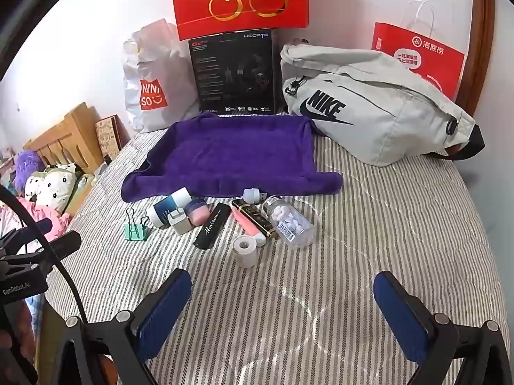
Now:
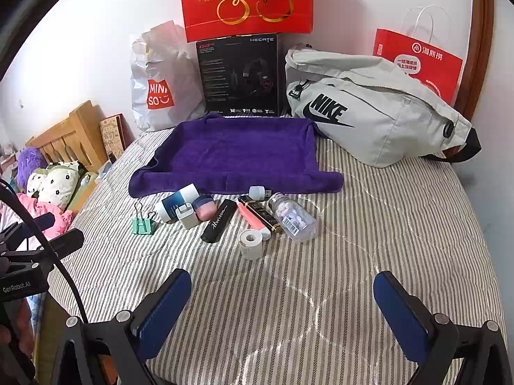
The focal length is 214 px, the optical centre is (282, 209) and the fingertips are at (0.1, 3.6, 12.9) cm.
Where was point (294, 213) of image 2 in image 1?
[291, 217]
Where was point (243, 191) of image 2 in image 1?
[237, 194]
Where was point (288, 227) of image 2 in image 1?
[284, 233]
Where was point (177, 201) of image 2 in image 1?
[169, 205]
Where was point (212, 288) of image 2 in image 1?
[206, 298]
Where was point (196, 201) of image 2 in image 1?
[189, 205]
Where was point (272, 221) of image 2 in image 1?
[267, 226]
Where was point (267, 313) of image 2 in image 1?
[262, 323]
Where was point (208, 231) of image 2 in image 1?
[201, 237]
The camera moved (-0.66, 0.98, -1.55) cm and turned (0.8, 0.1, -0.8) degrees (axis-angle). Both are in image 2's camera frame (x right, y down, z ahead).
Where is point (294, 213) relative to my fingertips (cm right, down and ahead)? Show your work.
Same point in image 1: (291, 217)
Lens distortion: small
Corrected for the turn = (291, 217) rotated by (-0.8, -0.1, 0.8) degrees = (290, 220)
Parallax in y = 220 − 213 = 7 px, too small to triangulate
Depth ≈ 28.6 cm
Right of the camera = (x − centre x) × depth ÷ focal length = (294 − 282) × 28.6 ÷ 214 = 1.6 cm
Down from the camera = (y − centre y) × depth ÷ focal length = (213 − 209) × 28.6 ÷ 214 = 0.5 cm
From the fingertips = (right, down, depth) − fingertips = (1.6, 0.5, 28.6) − (0.1, 3.6, 12.9) = (1.5, -3.1, 15.7) cm
Between the fingers? no
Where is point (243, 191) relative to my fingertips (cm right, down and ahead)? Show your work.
Same point in image 1: (237, 194)
Lens distortion: small
Corrected for the turn = (237, 194) rotated by (-0.8, -0.1, 0.8) degrees = (237, 196)
Parallax in x = 237 − 243 = -6 px, too small to triangulate
Depth ≈ 35.1 cm
Right of the camera = (x − centre x) × depth ÷ focal length = (243 − 282) × 35.1 ÷ 214 = -6.4 cm
Down from the camera = (y − centre y) × depth ÷ focal length = (191 − 209) × 35.1 ÷ 214 = -3.0 cm
From the fingertips = (right, down, depth) − fingertips = (-6.4, -3.0, 35.1) − (0.1, 3.6, 12.9) = (-6.5, -6.6, 22.2) cm
Between the fingers? no
